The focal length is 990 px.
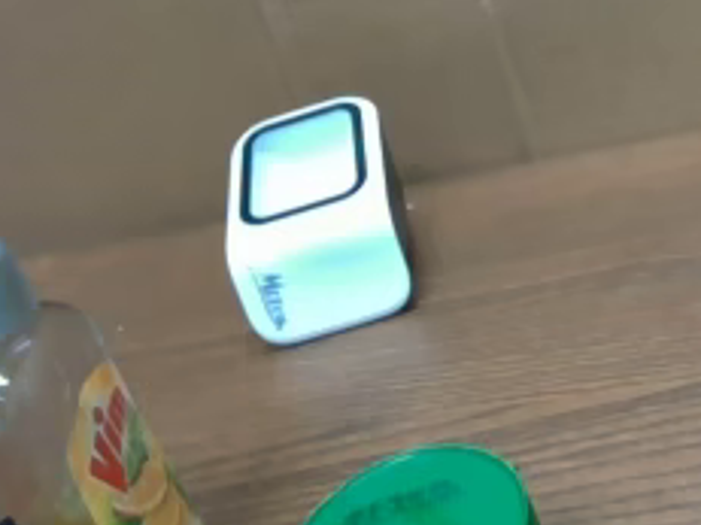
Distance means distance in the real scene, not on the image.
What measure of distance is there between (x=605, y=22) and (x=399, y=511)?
407mm

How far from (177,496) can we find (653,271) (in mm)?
249

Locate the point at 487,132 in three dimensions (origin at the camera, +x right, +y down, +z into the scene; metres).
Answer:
(0.093, -0.087, 0.652)

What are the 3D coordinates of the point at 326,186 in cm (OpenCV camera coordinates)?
(-1.1, -4.1, 53.7)

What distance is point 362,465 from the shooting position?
433 millimetres

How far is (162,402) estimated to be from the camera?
549 mm

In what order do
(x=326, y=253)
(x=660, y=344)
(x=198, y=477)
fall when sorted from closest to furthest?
1. (x=660, y=344)
2. (x=198, y=477)
3. (x=326, y=253)

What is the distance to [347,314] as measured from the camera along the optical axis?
0.533 metres

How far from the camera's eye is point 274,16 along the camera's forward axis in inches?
25.97

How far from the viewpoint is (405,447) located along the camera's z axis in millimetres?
431

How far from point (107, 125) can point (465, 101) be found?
27.0 centimetres

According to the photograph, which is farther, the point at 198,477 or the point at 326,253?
the point at 326,253

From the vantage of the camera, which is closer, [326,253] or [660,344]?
[660,344]

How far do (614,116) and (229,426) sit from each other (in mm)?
306

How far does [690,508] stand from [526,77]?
352 mm

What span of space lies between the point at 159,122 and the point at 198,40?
0.077m

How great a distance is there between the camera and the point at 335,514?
0.277 m

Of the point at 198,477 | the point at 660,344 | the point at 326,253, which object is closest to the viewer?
the point at 660,344

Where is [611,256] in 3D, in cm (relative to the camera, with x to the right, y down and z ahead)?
(13.7, -0.3, 50.2)

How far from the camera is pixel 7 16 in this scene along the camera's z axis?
2.392 feet

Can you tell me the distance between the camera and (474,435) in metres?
0.421

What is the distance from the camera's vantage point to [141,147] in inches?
29.69
